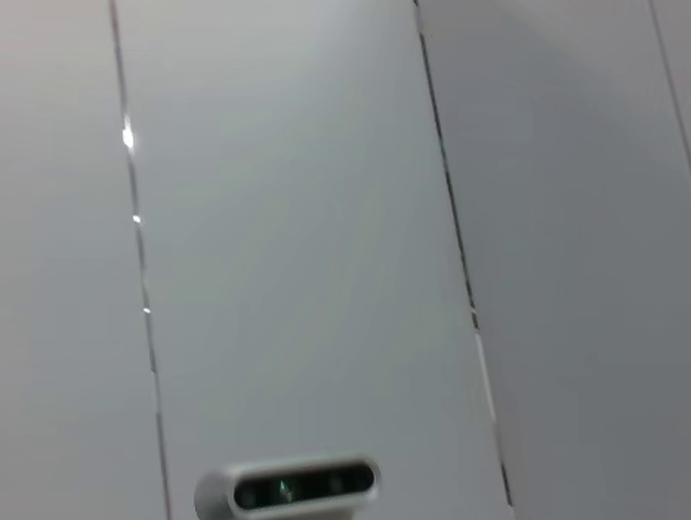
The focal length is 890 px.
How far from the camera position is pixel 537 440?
3.295 feet

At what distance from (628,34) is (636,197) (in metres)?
0.15

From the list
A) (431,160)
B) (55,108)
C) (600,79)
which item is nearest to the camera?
(600,79)

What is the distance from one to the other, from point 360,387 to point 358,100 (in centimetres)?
36.2

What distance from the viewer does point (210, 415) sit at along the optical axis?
98.5 centimetres

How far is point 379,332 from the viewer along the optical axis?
1071 mm

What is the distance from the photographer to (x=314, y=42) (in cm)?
113.4

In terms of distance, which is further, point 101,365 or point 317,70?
point 317,70

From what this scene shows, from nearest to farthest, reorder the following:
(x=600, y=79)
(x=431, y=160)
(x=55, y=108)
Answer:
1. (x=600, y=79)
2. (x=55, y=108)
3. (x=431, y=160)

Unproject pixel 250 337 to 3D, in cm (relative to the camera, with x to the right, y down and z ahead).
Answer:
(-10.8, 8.8, 102.0)

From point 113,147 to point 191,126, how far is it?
95 millimetres

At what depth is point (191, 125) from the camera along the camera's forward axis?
1.06 meters

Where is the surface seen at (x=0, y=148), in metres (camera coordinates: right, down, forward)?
(-0.375, -0.121, 0.978)

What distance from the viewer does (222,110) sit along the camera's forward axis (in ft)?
3.52

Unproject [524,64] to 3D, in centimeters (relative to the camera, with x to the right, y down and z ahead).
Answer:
(19.4, -21.1, 98.4)

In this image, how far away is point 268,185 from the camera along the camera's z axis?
1070 millimetres

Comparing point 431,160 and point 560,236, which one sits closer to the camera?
point 560,236

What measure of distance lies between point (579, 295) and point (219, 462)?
1.387 feet

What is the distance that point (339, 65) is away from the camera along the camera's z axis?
113.9 cm

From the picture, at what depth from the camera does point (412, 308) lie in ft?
3.58

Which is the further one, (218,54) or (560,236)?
(218,54)

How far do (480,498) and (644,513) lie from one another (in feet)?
0.81

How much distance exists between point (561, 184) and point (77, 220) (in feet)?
1.71
